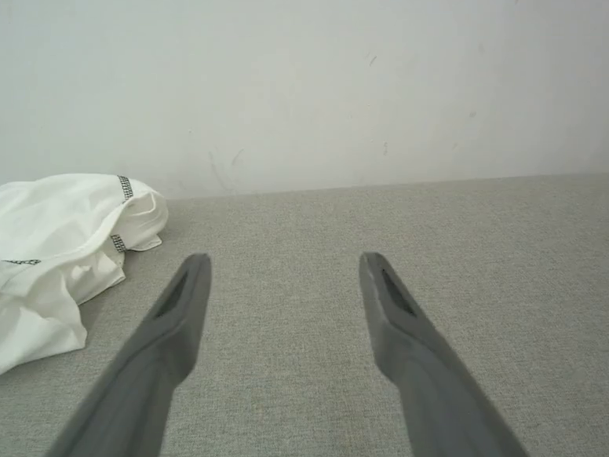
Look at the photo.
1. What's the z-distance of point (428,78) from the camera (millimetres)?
Roughly 521 millimetres from the viewpoint.
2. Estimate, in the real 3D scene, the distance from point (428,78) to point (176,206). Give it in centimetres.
That's roughly 37.3 centimetres.
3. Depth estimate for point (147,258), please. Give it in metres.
I'd estimate 0.359 metres.
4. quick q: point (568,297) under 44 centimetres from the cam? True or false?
true
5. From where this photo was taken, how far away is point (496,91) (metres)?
It's about 0.535 metres away.
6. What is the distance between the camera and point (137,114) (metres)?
It's 0.532 metres away.
